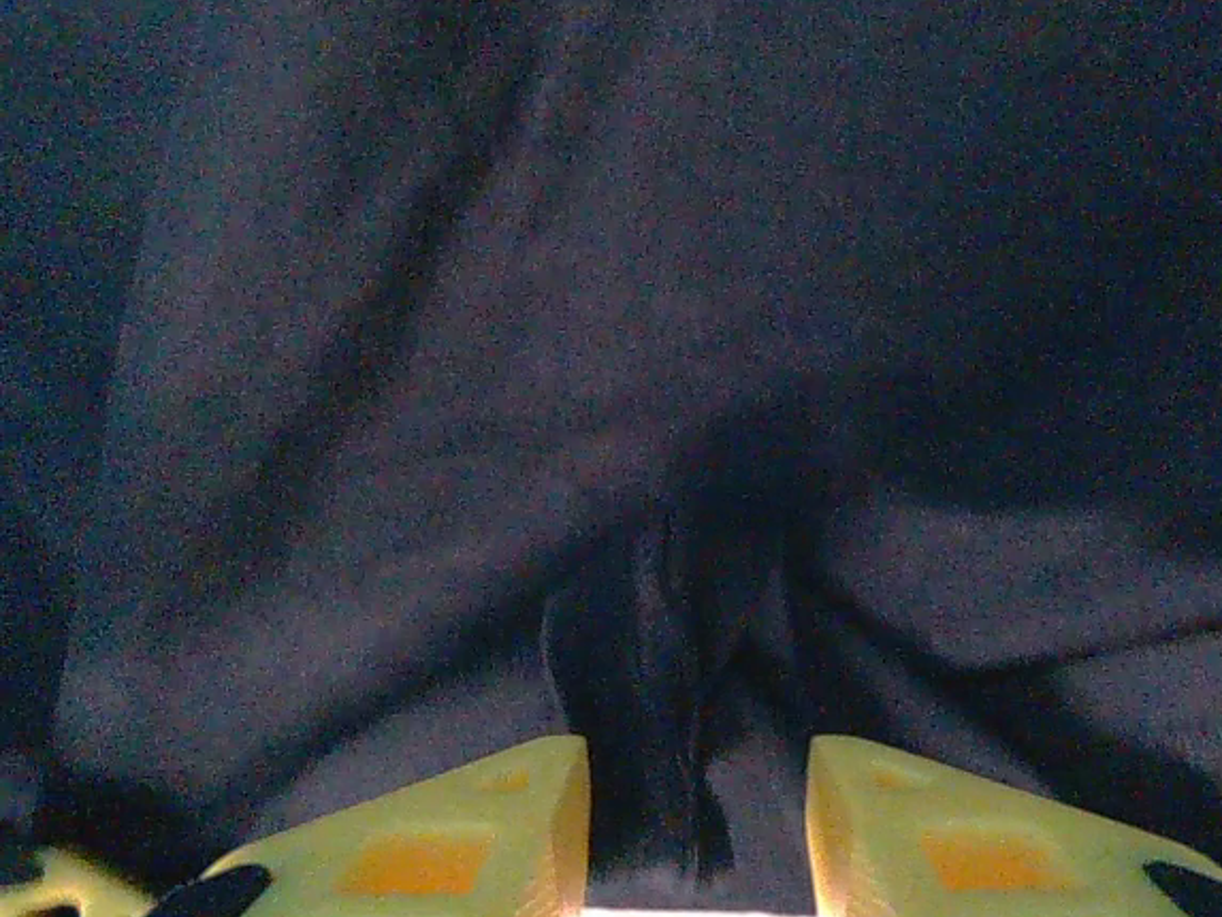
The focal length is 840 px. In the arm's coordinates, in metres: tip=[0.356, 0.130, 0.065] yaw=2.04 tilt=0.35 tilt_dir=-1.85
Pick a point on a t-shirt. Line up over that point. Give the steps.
T-shirt: at (642, 267)
Where the gripper would land: (768, 618)
Error right in the image ≈ -0.022 m
Error up in the image ≈ 0.056 m
Image right, in the arm's axes = (cos(yaw), sin(yaw)) = (cos(2.04), sin(2.04)) = (-0.452, 0.892)
Image up, in the arm's axes = (-sin(yaw), cos(yaw)) = (-0.892, -0.452)
Move = error right × image right + error up × image up = -0.022 × (-0.452, 0.892) + 0.056 × (-0.892, -0.452) = (-0.040, -0.045) m
Goal = tip + move = (0.356, 0.130) + (-0.040, -0.045) = (0.316, 0.085) m
Distance to move = √((-0.040)² + (-0.045)²) = 0.060 m
Lined up before moving (within 0.02 m)? 0.060 ≥ 0.02, so no
